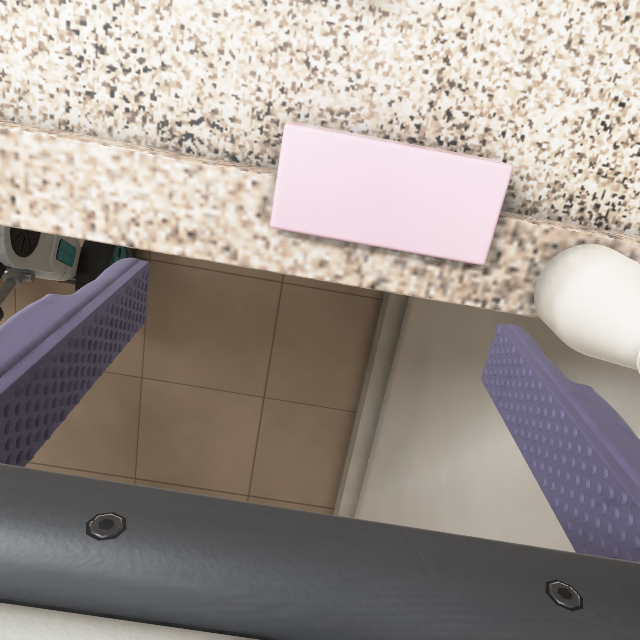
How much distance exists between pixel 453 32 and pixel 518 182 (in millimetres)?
81

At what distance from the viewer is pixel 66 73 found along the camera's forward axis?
27.6 cm

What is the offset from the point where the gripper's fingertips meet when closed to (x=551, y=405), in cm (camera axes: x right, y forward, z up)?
(6.4, -5.2, -2.3)

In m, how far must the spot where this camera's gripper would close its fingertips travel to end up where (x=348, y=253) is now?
0.09

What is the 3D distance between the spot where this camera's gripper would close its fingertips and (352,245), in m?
0.09

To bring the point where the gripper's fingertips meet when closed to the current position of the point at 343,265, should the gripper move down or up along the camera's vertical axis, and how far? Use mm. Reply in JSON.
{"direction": "up", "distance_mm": 29}

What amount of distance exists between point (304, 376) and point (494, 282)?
1.07m

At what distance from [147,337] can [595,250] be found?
1174mm

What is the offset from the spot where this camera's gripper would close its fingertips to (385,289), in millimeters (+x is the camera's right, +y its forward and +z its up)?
(34, 86, 17)

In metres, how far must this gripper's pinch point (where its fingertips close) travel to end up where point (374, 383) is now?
1.07

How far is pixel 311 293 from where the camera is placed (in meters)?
1.27

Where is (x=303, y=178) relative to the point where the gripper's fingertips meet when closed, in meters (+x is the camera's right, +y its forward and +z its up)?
(-0.008, 0.057, 0.068)

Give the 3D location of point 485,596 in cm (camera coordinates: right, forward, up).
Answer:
(2.0, 6.9, -3.4)

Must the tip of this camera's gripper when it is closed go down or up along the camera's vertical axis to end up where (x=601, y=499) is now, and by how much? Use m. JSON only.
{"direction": "down", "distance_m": 0.040}

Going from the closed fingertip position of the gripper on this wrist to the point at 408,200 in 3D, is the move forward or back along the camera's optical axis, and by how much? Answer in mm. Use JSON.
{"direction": "forward", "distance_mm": 61}

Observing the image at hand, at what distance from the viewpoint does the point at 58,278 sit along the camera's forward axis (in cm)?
95.5

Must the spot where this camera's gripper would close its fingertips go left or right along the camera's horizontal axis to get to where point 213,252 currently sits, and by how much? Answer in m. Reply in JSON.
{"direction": "left", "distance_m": 0.055}

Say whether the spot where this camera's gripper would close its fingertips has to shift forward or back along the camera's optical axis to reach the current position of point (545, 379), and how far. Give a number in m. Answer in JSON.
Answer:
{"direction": "back", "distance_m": 0.043}

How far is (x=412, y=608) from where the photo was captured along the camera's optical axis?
65 millimetres

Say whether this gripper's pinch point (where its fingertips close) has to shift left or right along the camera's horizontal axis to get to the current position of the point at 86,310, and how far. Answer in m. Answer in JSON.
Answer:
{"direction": "left", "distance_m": 0.064}
